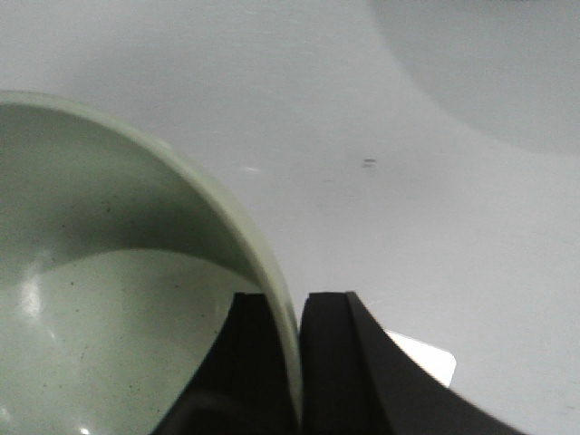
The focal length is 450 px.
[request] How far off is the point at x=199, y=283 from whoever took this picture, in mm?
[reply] The point at x=199, y=283 sits 163 mm from the camera.
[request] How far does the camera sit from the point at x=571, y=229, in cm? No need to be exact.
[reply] The point at x=571, y=229 appears at a camera distance of 20 cm.
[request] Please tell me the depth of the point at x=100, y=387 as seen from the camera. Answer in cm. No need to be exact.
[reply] The range from the camera to the point at x=100, y=387 is 16 cm.
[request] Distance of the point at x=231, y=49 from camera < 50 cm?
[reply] Yes
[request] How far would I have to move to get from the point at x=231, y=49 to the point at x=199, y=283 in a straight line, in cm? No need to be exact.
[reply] The point at x=199, y=283 lies at a distance from the point at x=231, y=49 of about 12 cm.
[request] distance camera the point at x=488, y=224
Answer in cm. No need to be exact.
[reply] The point at x=488, y=224 lies at roughly 21 cm from the camera.
